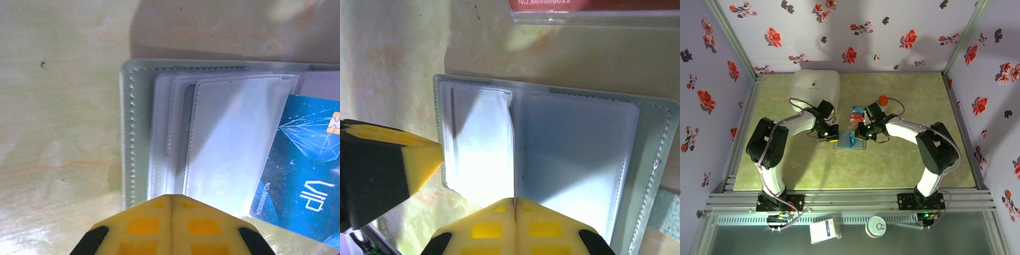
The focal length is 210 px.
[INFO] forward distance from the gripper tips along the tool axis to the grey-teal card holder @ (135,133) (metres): 0.007
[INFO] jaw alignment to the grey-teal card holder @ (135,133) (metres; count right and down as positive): [-0.016, -0.027]
